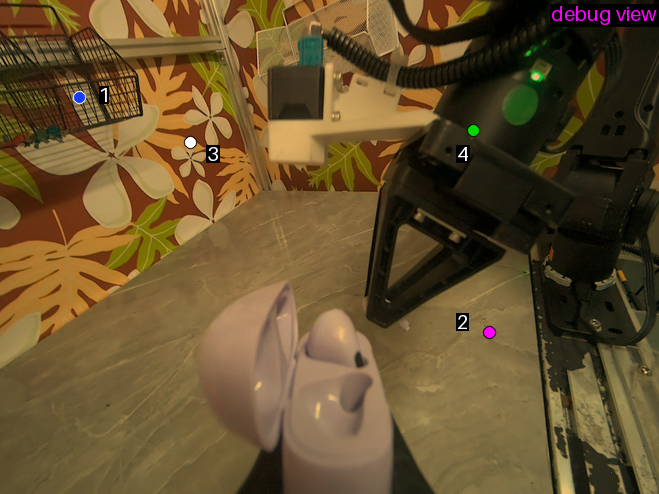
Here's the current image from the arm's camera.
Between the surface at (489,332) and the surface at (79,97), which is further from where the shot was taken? surface at (79,97)
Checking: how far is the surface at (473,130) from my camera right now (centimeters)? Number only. 12.7
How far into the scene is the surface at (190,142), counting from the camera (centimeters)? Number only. 71.6
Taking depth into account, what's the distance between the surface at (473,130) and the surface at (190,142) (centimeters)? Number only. 75.3
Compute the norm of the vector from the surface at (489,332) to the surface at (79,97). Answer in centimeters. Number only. 74.2
